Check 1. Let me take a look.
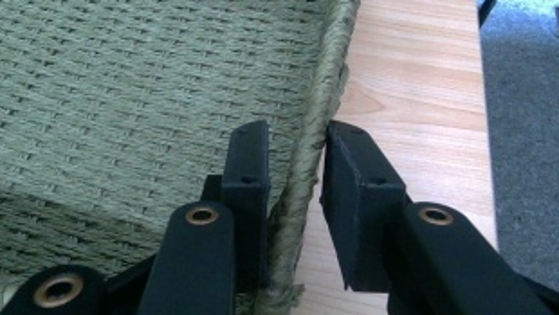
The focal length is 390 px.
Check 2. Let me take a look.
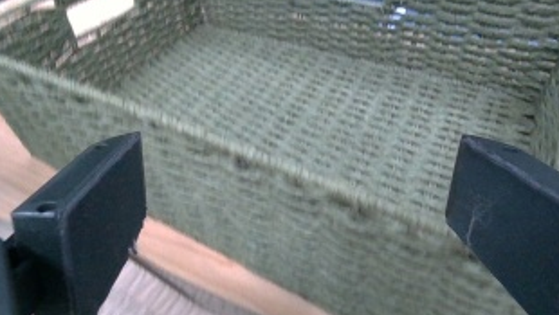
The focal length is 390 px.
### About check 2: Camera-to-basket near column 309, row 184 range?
156 mm

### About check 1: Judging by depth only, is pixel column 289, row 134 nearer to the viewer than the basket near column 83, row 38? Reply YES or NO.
YES

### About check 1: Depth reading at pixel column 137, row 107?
239 mm

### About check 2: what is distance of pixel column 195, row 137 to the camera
176 mm

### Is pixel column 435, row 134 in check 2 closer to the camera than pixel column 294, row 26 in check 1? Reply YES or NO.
NO

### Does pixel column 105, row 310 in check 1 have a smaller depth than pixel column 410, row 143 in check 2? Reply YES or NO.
YES

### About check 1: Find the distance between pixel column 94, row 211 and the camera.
207 mm

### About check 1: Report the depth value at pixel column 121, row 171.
218 mm

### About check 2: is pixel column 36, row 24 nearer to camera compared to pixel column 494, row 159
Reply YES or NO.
NO

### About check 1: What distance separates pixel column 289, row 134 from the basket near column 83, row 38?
165 mm

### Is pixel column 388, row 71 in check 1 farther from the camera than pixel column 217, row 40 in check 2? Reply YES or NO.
NO

